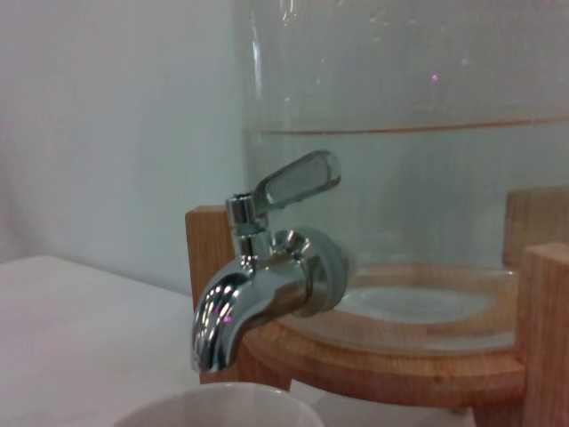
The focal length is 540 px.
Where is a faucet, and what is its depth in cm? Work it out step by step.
Position in the image: (285, 271)
Edge pixels: (229, 198), (293, 314)
Span in the image = sqrt((293 - 229)^2 + (314 - 198)^2) = 132 px
Physical span: about 4.7 cm
Distance from the camera = focal length * physical span / span in the image = 540 * 4.7 / 132 = 19.2 cm
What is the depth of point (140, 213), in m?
0.599
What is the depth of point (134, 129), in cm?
57.2
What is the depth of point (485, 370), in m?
0.185
